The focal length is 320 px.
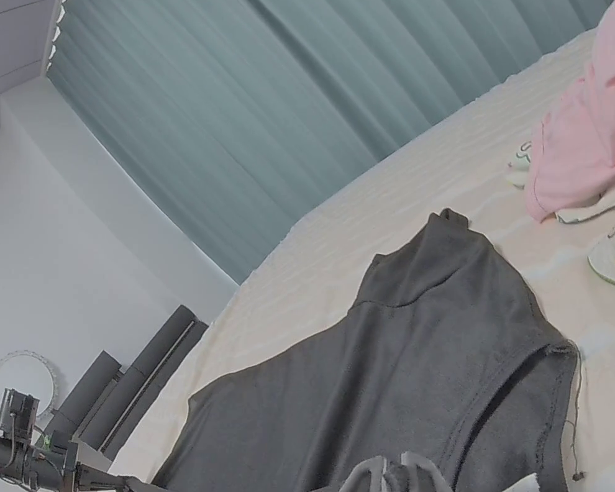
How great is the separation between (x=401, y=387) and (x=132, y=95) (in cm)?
253.5

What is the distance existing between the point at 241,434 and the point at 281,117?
5.559 ft

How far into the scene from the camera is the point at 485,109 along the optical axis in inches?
29.42

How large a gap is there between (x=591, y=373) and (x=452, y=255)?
16.4 centimetres

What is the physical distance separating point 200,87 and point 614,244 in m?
2.122

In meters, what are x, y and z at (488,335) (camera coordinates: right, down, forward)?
(0.111, 0.054, 0.173)

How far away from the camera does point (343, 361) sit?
275mm

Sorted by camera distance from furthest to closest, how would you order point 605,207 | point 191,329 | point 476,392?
point 191,329 → point 605,207 → point 476,392

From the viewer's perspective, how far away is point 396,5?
1.196 m

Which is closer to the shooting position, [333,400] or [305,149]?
[333,400]

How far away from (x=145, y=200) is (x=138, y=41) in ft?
3.849

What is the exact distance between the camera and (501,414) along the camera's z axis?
5.11 inches

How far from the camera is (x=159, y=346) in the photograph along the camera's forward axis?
7.236ft

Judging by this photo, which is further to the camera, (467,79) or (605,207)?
(467,79)

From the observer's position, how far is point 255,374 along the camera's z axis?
0.435 metres

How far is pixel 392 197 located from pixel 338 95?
3.567ft

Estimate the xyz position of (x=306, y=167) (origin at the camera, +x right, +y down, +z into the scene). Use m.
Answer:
(-0.013, -0.451, 1.875)

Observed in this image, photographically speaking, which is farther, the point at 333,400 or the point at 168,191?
the point at 168,191

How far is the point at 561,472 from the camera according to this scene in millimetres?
77

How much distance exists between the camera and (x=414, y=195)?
1.839ft

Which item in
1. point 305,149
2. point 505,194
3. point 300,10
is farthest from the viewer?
point 305,149

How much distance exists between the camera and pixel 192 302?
2511 mm

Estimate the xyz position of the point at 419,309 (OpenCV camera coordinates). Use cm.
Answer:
(9.4, 5.3, 25.8)
